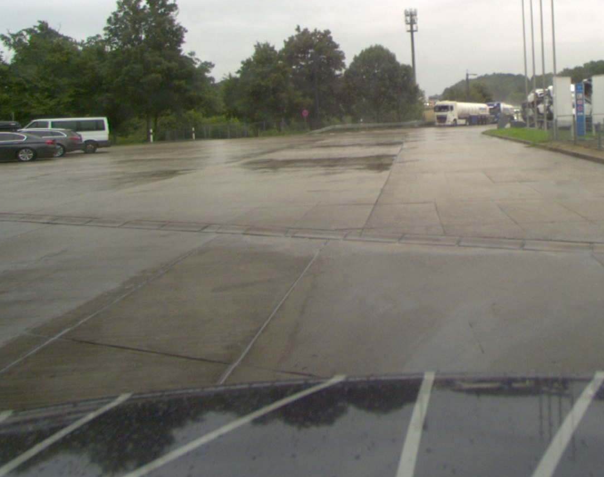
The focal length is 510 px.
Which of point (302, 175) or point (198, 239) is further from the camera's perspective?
point (302, 175)

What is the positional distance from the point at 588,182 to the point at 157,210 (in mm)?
8946

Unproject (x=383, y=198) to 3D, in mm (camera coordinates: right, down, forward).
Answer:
(1629, -748, 10198)

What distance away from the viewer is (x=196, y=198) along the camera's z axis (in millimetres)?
11800

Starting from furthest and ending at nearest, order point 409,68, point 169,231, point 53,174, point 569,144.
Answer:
point 409,68 > point 53,174 > point 569,144 > point 169,231

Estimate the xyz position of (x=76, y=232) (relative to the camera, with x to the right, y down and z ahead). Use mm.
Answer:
(-3361, -203, 9230)

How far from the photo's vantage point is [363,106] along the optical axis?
6191 cm

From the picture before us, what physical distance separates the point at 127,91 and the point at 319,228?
4117cm

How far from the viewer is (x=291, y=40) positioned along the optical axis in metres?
58.4

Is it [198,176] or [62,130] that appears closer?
[198,176]

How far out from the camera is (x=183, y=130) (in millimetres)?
62139

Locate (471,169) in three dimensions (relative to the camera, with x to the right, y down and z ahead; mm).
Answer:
(4761, -1798, 13830)

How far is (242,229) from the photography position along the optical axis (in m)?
8.21

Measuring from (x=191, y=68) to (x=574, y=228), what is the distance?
42.8 metres

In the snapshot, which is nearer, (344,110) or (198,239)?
(198,239)

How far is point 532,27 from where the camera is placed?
28987 mm

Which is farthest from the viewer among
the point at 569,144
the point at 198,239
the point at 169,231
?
the point at 569,144

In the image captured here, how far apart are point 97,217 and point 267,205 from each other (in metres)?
2.87

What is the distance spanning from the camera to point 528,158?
1602 centimetres

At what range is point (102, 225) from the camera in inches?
377

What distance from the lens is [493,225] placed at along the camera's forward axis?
7077mm

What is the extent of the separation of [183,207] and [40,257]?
312cm

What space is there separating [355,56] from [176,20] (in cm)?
2602
